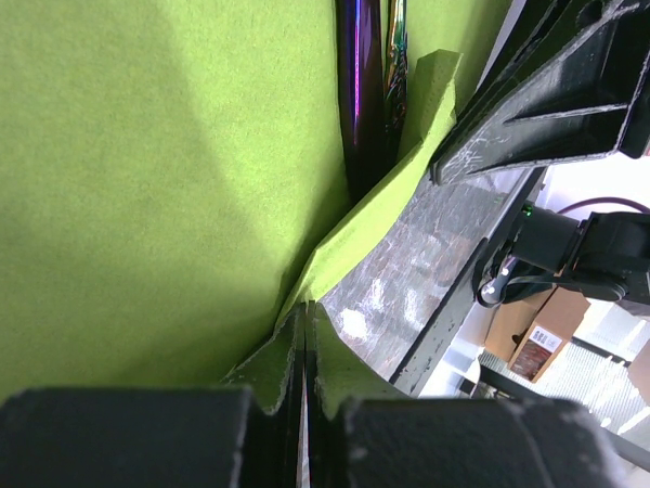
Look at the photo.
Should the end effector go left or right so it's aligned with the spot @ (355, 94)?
Right
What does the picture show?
A close view of black gripper jaws at the raised edge of a green sheet with shiny dark, iridescent objects on it, with black equipment and a cardboard box in the background.
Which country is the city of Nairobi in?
Nairobi is in Kenya.
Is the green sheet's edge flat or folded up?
Folded up
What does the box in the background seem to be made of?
Brown cardboard
